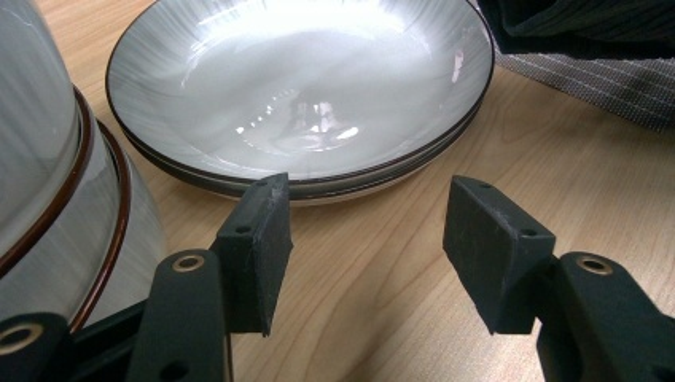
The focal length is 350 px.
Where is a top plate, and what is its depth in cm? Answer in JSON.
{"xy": [303, 88], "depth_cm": 18.7}
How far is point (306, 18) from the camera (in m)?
0.22
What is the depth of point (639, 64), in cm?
20.6
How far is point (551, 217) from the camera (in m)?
0.15
